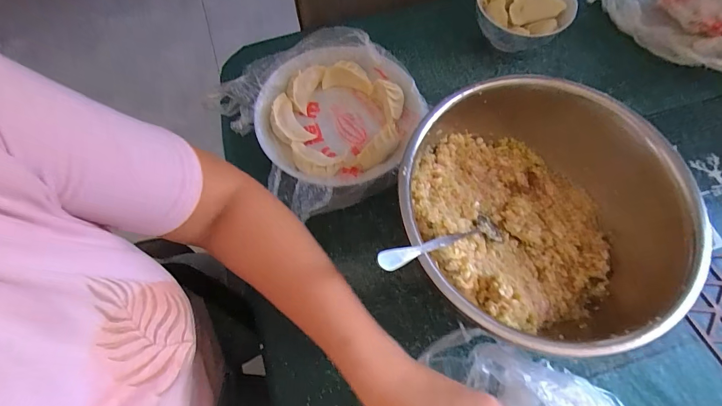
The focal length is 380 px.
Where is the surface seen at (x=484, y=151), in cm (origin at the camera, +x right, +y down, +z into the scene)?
(14.1, -5.9, 43.2)

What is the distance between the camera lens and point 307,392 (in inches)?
14.32

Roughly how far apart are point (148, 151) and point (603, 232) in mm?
433

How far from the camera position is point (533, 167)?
0.439 meters

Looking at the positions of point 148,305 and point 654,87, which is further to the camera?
point 654,87

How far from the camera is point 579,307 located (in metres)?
0.368

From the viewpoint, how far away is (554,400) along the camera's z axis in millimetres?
268

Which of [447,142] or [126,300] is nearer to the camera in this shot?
[126,300]

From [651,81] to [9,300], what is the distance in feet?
2.300

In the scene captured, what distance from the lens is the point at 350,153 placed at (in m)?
0.445

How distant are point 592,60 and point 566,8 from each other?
0.294 ft

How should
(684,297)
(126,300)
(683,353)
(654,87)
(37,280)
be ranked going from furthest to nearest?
1. (654,87)
2. (683,353)
3. (684,297)
4. (126,300)
5. (37,280)

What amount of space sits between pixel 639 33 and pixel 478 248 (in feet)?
1.482

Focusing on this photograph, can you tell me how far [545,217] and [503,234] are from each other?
0.212 feet

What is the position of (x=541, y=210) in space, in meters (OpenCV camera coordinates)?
(0.201, 0.009, 0.420)

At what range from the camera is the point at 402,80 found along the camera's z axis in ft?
1.538

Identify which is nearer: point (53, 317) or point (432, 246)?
point (53, 317)

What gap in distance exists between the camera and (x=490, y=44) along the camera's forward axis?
1.670 feet

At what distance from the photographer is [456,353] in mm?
336

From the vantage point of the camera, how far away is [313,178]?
1.361ft

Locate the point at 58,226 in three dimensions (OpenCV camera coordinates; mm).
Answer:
(-172, 13, 214)

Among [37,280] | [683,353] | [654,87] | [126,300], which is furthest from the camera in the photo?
[654,87]

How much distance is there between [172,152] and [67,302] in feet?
0.360
